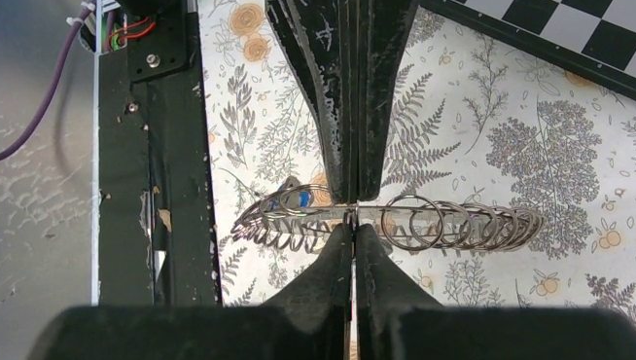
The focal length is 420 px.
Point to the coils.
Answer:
(467, 225)

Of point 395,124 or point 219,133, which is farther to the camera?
point 219,133

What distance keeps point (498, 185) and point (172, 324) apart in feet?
1.12

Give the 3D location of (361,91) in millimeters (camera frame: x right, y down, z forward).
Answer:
(12, -23, 110)

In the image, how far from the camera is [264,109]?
1.373 feet

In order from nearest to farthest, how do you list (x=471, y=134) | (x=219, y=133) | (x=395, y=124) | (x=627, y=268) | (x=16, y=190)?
(x=627, y=268)
(x=471, y=134)
(x=395, y=124)
(x=219, y=133)
(x=16, y=190)

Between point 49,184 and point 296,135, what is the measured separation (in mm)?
276

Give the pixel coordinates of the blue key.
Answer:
[303,198]

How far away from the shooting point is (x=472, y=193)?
1.111 ft

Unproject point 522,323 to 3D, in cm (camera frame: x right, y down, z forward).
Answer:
(1.6, 1.1, 3.1)

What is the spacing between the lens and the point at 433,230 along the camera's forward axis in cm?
33.8

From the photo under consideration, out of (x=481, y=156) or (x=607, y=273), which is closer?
(x=607, y=273)

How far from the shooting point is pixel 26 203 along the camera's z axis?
0.47 metres

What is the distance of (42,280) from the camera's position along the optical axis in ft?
1.44

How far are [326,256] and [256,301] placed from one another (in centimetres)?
27.9

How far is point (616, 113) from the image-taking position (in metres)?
0.32

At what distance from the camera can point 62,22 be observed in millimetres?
532

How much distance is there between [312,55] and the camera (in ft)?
0.35

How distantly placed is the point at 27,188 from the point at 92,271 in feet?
0.44
